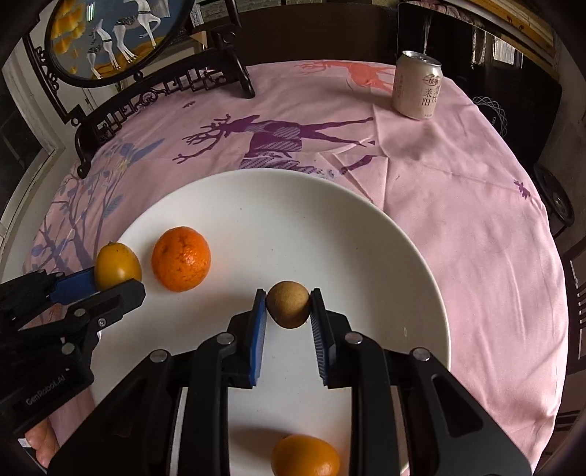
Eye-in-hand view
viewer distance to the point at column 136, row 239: 15.4 centimeters
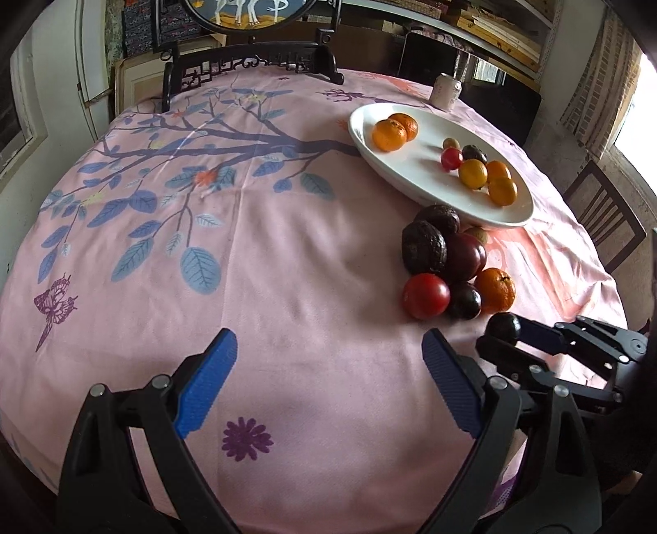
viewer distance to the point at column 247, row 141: 26.1 centimeters
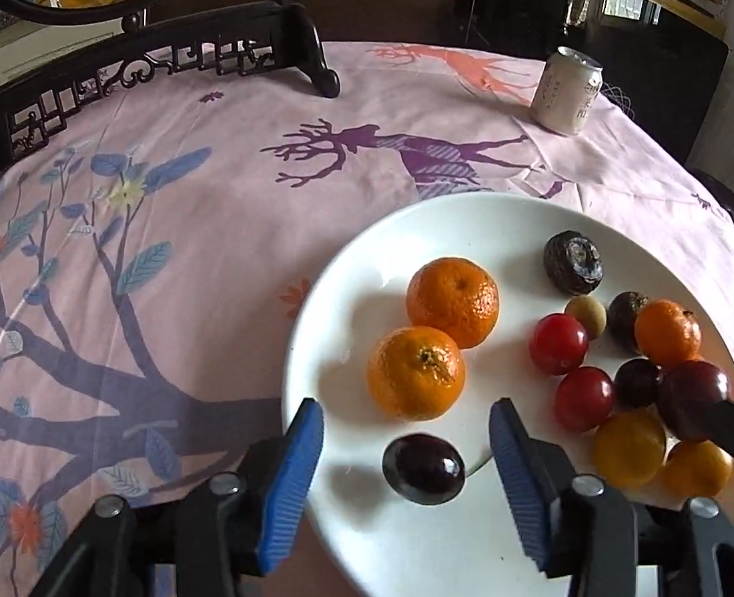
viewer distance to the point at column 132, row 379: 17.9 centimeters
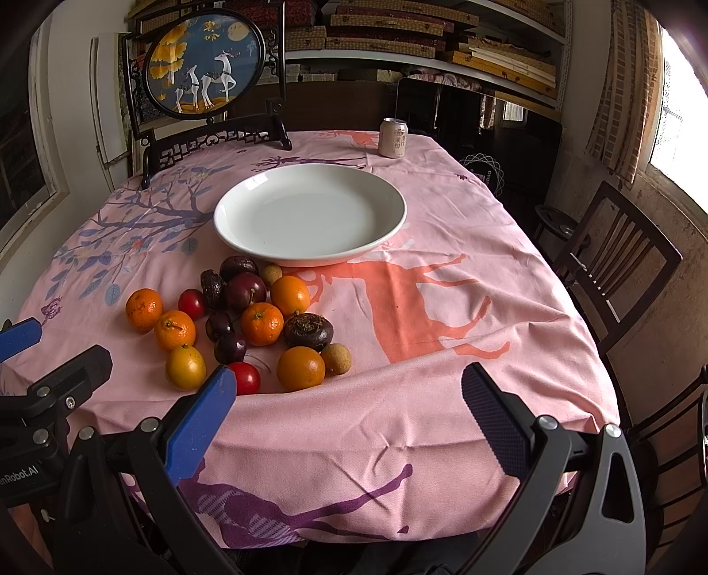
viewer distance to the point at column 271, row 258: 25.7 centimeters
